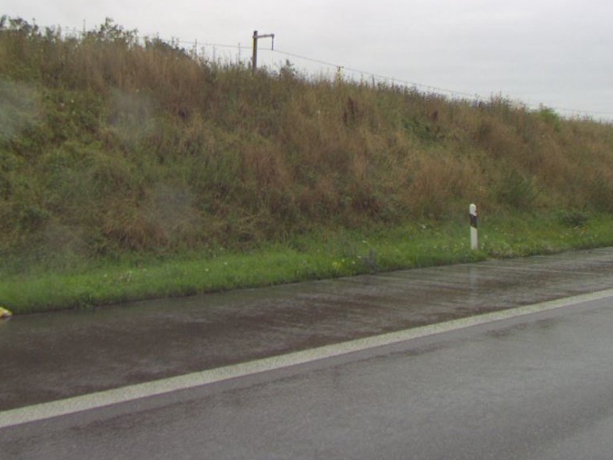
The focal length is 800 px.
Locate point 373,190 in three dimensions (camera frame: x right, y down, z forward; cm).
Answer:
(158, -95, 2029)

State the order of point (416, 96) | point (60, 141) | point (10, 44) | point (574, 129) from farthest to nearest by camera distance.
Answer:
1. point (574, 129)
2. point (416, 96)
3. point (10, 44)
4. point (60, 141)

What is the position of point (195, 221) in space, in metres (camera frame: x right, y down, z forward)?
(-2.25, -0.14, 16.10)

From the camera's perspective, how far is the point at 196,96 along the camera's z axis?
20820 mm

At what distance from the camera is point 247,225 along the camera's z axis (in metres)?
16.7

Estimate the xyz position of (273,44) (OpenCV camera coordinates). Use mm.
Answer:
(-1946, -10406, 46547)

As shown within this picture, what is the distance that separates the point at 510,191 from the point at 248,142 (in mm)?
10632

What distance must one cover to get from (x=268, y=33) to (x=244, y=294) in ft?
122

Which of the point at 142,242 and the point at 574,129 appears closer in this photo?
the point at 142,242

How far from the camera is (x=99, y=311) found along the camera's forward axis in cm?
960

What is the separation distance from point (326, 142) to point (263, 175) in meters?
3.78

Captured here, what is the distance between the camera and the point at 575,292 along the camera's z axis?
11504mm

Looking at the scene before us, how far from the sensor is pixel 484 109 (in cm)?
3453

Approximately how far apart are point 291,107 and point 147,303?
1332cm

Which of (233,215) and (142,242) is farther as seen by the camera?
(233,215)

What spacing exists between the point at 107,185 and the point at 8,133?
7.25 feet

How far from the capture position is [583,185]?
101 feet

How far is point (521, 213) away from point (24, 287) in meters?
18.3

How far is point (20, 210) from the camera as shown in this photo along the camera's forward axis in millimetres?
12962

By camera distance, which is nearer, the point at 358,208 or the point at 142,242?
the point at 142,242

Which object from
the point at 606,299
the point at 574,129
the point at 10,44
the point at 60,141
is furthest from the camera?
the point at 574,129

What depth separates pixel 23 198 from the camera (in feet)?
43.4

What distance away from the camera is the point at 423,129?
27.2 metres
